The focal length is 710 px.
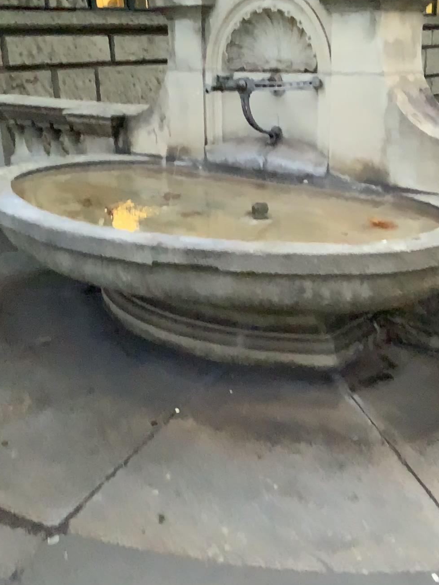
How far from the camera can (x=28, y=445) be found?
2928mm

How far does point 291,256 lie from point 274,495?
86 centimetres

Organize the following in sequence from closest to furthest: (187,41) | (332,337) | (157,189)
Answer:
(332,337)
(187,41)
(157,189)

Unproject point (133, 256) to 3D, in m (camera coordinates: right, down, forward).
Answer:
(-0.34, -0.15, 2.86)

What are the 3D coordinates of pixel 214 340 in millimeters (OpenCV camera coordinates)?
(-25, 238, 3575)

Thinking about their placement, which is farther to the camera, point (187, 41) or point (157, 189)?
point (157, 189)

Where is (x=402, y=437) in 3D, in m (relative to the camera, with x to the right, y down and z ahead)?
(0.74, 0.58, 2.87)

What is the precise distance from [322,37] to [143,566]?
8.71 feet

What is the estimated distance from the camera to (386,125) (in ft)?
11.5

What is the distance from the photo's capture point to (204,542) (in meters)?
2.36

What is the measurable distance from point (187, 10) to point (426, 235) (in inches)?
87.8

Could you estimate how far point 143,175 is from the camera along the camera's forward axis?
4734 millimetres

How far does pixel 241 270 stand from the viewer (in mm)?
2716

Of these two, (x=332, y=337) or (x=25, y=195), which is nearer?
(x=332, y=337)

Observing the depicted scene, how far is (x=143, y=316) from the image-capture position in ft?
12.2

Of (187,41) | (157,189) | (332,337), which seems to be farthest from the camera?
(157,189)

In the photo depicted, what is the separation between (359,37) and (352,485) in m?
2.10

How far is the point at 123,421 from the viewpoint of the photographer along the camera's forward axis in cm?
307

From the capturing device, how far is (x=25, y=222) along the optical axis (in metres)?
3.28

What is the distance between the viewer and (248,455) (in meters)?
2.81

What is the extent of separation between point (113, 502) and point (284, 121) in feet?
7.65

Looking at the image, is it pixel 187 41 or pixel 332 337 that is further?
pixel 187 41

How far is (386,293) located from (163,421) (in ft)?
3.54
